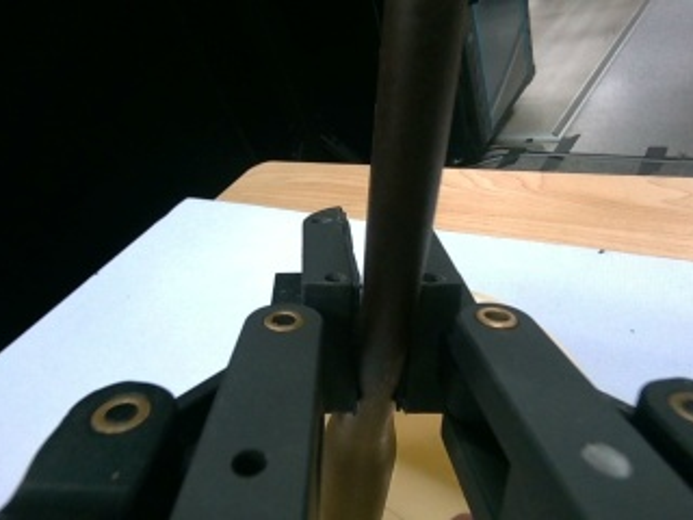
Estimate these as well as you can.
Prompt: What depth does the camera see the spot at 490,300 at, in mm? Just the number.
Response: 260

Prompt: Less than 30 mm between the lens and the dark utensil located at 412,131?
Response: Nope

Prompt: I need to know: is the spot at 624,98 nearer the camera than the spot at 185,100 is?
Response: Nope

Prompt: Depth reading at the spot at 187,356, in mm? Just the number.
Response: 310

Prompt: Okay, the spot at 221,243 versus the spot at 646,96: which one's closer to the camera?
Response: spot at 221,243

Prompt: So how far away from us is the spot at 642,326 in this picture, in mm? Just the number.
Response: 220

Prompt: How long would a straight line from the dark utensil located at 412,131 to the spot at 187,356 be, in mm? Just the number.
Response: 286

